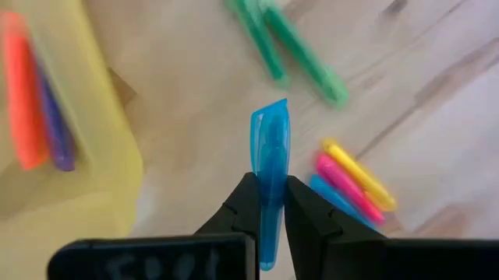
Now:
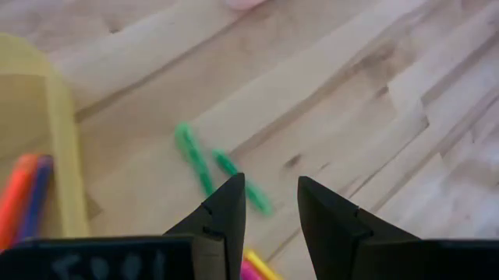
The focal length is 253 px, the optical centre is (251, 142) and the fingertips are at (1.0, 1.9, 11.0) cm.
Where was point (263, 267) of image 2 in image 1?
[351, 164]
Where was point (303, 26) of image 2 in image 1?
out of view
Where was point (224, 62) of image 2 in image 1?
out of view
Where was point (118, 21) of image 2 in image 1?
out of view
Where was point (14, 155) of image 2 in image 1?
out of view
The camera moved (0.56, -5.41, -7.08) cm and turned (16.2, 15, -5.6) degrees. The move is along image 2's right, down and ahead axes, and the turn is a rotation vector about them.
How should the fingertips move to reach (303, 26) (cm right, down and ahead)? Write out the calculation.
In image 1: out of view, so can't triangulate
Estimated depth ≈ 25.4 cm
Right of the camera ≈ 5.3 cm
Down from the camera ≈ -11.8 cm
From the fingertips = (right, down, depth) - fingertips = (5.3, -11.8, 25.4) - (1.0, 1.9, 11.0) = (4.3, -13.7, 14.4) cm
Between the fingers? no
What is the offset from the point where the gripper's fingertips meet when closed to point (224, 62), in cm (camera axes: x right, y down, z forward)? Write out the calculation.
In image 1: out of view, so can't triangulate
Estimated depth ≈ 22.7 cm
Right of the camera = (x - centre x) · depth / focal length = (224 - 251) · 22.7 / 253 = -2.4 cm
Down from the camera = (y - centre y) · depth / focal length = (62 - 142) · 22.7 / 253 = -7.2 cm
From the fingertips = (right, down, depth) - fingertips = (-2.4, -7.2, 22.7) - (1.0, 1.9, 11.0) = (-3.4, -9.1, 11.7) cm
Between the fingers? no
